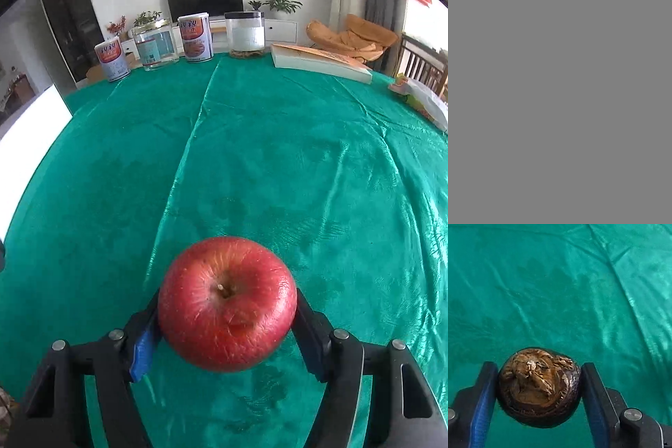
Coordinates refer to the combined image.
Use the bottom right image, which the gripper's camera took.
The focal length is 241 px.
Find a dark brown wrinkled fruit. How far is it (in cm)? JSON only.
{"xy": [539, 385], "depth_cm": 9.7}
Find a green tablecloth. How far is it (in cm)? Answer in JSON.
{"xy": [501, 251], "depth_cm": 28.2}
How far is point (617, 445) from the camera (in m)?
0.065
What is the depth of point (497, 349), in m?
0.203
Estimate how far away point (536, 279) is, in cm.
26.7
